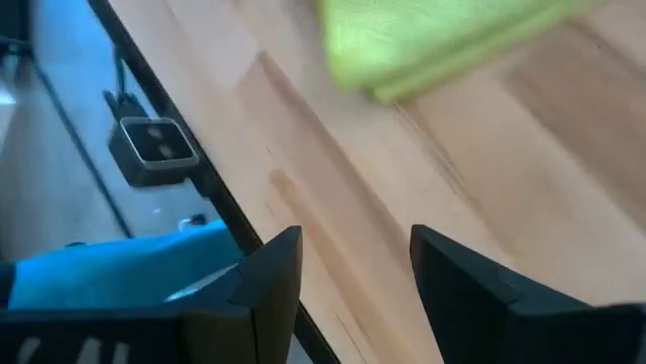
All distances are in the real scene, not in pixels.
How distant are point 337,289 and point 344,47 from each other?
5.89 inches

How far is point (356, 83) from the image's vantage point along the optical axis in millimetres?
188

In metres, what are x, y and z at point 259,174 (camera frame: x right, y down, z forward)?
(-0.048, -0.006, 0.235)

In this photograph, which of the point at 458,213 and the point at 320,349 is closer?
the point at 458,213

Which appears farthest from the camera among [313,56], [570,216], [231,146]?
[231,146]

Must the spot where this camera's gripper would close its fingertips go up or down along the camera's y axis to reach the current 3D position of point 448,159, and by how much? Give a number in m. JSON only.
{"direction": "up", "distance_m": 0.031}

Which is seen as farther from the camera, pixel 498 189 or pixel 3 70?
pixel 3 70

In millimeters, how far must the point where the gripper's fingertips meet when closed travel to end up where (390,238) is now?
90

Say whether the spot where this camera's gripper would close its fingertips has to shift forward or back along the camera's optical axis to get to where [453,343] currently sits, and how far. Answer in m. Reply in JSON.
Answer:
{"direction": "back", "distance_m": 0.031}

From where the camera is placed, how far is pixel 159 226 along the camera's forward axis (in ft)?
5.232

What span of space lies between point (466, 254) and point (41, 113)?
2732mm

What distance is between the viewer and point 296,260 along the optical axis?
0.089 metres

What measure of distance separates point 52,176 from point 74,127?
1.457 feet

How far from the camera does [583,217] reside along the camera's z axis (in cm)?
14.9

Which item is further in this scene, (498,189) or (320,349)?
(320,349)

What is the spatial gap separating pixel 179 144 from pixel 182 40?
8.4 centimetres

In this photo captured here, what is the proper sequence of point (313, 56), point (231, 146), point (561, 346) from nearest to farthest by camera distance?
point (561, 346)
point (313, 56)
point (231, 146)

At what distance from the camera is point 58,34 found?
6.086 ft

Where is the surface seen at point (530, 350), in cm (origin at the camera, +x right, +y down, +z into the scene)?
(3.3, 2.7, 5.3)

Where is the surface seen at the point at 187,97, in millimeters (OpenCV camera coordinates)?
(-112, -68, 261)

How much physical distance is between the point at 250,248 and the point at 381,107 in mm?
141

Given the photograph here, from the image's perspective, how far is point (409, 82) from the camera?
0.585ft

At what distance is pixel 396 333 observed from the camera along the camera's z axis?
0.654ft

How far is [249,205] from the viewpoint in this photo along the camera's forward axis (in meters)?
0.242

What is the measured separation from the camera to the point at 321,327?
8.85 inches

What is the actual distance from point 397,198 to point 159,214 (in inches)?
64.55

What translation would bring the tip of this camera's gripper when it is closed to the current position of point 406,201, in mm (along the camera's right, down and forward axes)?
(35, -8, 78)
